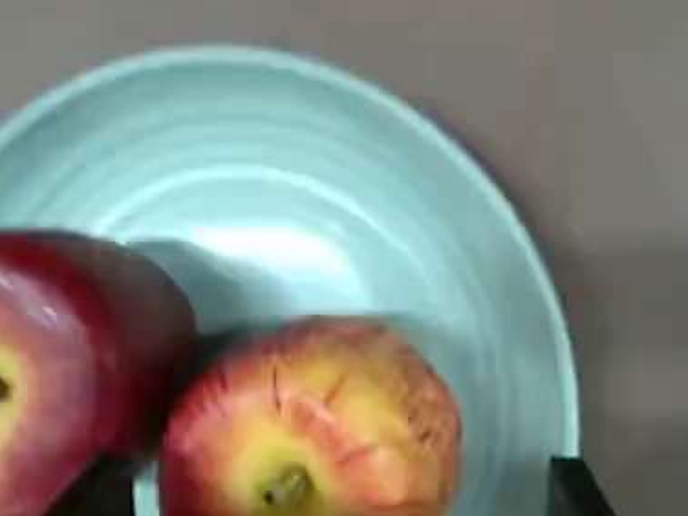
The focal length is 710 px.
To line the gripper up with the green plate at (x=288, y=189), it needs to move 2.1 centimetres left.
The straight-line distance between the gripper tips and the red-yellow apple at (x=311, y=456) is 1.0 centimetres.
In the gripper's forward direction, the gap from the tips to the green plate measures 6.2 centimetres.
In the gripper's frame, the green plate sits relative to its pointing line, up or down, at 5.7 centimetres up.
